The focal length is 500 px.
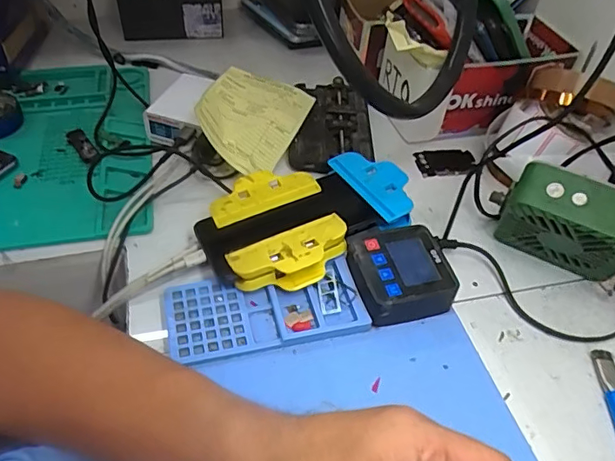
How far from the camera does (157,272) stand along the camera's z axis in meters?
0.397

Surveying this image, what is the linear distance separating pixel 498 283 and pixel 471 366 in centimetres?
9.2

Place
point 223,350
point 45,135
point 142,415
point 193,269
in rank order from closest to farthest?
point 142,415 < point 223,350 < point 193,269 < point 45,135

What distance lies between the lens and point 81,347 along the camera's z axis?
0.992 ft

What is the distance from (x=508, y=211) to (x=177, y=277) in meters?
0.273

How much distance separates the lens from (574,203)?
376 millimetres

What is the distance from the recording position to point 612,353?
38.7cm

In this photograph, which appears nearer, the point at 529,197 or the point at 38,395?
the point at 38,395

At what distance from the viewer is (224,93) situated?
530 mm

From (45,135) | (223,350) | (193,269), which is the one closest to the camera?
(223,350)

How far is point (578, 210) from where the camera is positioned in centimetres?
37.4

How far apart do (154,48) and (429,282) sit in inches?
21.15

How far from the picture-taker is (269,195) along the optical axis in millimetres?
438

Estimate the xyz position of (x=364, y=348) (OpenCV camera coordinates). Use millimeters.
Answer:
(42, 88, 372)

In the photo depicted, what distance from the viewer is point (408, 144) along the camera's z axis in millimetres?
553

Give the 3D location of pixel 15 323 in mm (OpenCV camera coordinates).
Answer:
(-189, 60, 309)

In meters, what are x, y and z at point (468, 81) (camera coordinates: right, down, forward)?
(0.164, -0.153, 0.518)

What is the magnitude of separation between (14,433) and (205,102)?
32.6cm

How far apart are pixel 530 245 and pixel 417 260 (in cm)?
11.7

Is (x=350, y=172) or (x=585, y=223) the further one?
(x=350, y=172)

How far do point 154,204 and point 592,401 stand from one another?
392 millimetres

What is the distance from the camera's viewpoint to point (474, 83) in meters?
0.524
